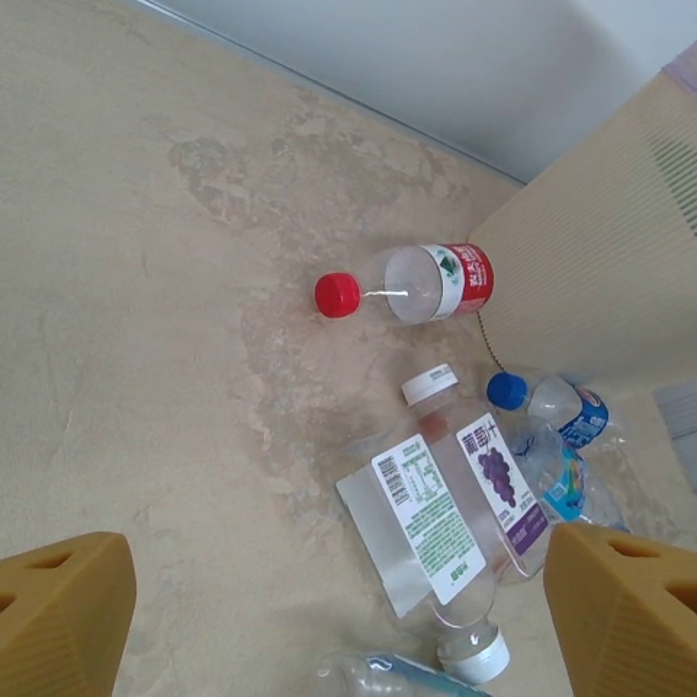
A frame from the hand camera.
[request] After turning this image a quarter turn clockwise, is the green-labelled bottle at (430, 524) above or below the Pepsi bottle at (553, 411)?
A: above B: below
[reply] A
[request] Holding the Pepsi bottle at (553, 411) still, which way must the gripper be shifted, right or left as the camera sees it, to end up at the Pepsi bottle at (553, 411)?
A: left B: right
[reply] B
